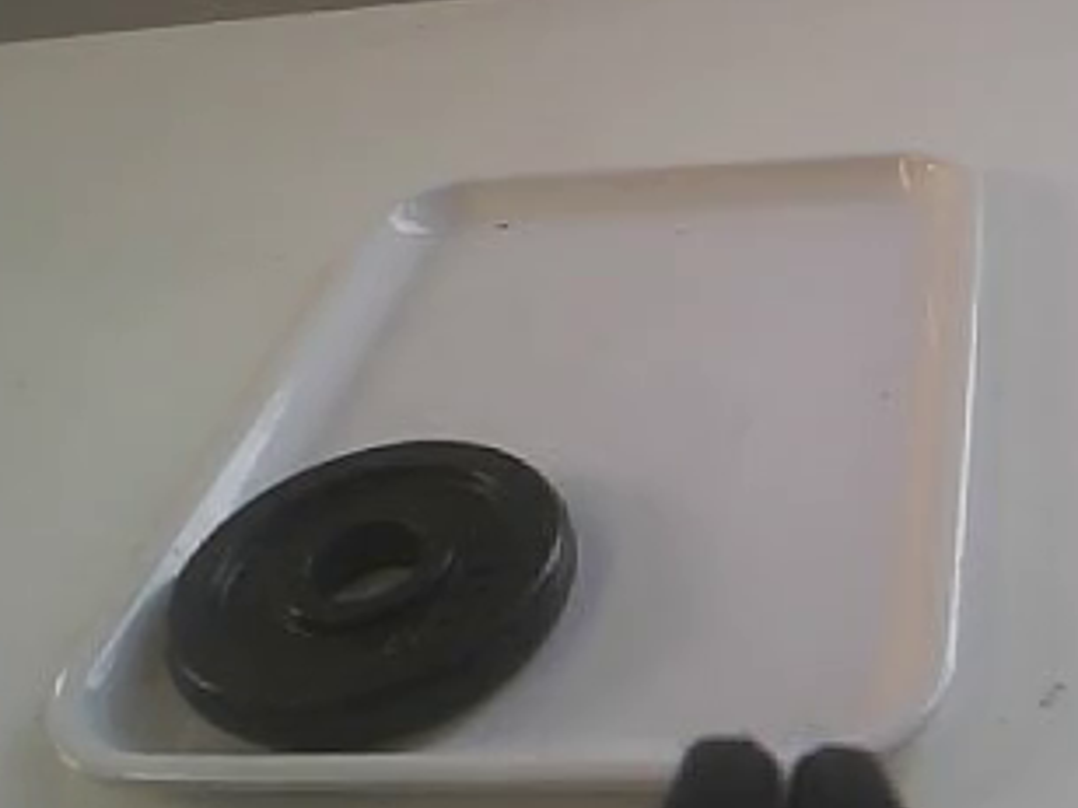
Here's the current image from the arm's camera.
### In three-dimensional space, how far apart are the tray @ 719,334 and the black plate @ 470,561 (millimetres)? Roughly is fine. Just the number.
115

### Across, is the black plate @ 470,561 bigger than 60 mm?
Yep

